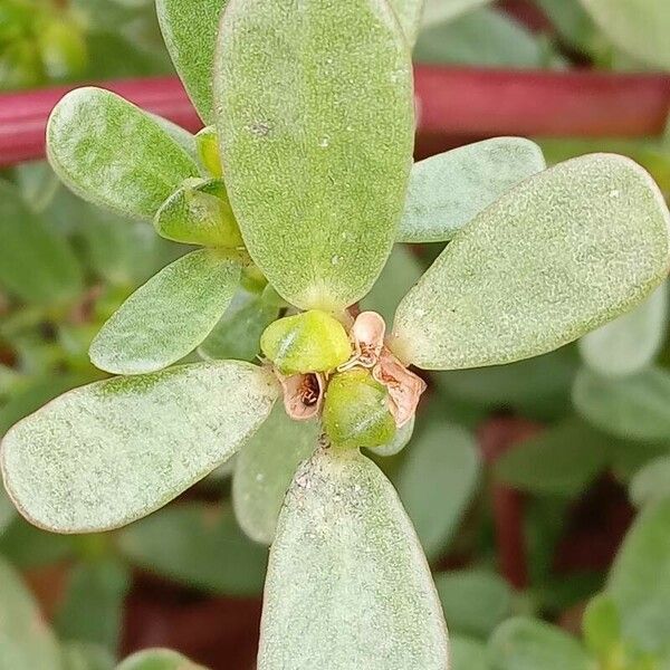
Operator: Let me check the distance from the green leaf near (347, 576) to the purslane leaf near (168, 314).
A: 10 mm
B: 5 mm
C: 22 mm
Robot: C
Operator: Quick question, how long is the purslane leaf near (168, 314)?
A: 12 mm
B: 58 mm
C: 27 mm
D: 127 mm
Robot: A
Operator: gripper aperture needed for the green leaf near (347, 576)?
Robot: 11 mm
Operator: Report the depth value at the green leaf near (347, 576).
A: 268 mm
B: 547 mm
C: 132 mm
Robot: C
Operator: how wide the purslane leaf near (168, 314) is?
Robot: 6 mm
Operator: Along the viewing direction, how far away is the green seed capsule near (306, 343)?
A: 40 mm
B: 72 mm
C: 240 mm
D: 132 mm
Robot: D
